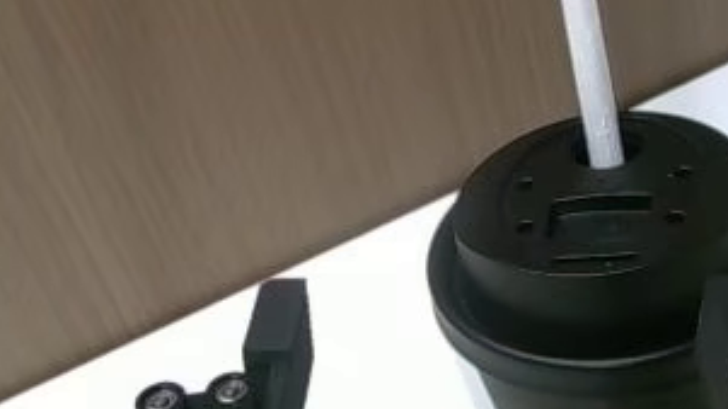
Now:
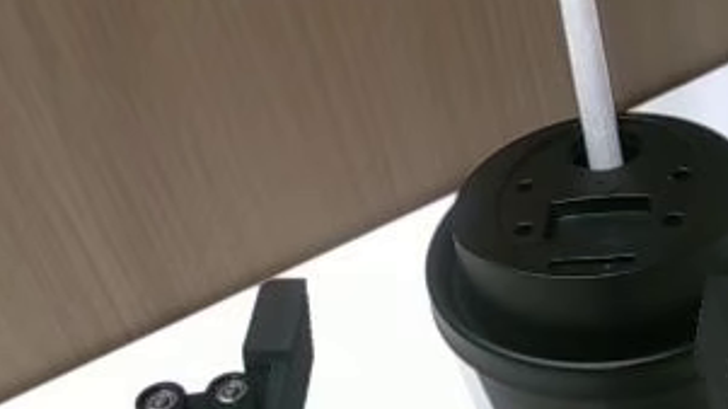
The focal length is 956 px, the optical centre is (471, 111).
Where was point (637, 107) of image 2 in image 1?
[638, 106]
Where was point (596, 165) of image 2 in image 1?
[597, 164]
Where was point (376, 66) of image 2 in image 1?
[377, 65]
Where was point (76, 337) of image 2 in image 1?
[77, 335]
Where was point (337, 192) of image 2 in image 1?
[338, 190]
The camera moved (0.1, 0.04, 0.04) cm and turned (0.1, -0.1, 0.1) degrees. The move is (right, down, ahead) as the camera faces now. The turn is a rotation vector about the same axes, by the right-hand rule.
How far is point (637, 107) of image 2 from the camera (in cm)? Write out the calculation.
Same point in image 1: (638, 106)
Lens distortion: small
With the camera's turn undone = (638, 106) rotated by (-0.1, 0.1, -0.1) degrees = (640, 107)
Parallax in x = 640 − 637 = 3 px, too small to triangulate
Estimated depth ≈ 46.2 cm
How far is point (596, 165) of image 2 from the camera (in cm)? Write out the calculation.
Same point in image 1: (597, 164)
Lens distortion: small
With the camera's turn undone = (597, 164) rotated by (-0.1, 0.1, -0.1) degrees = (599, 165)
Parallax in x = 599 − 596 = 3 px, too small to triangulate
Estimated depth ≈ 23.0 cm
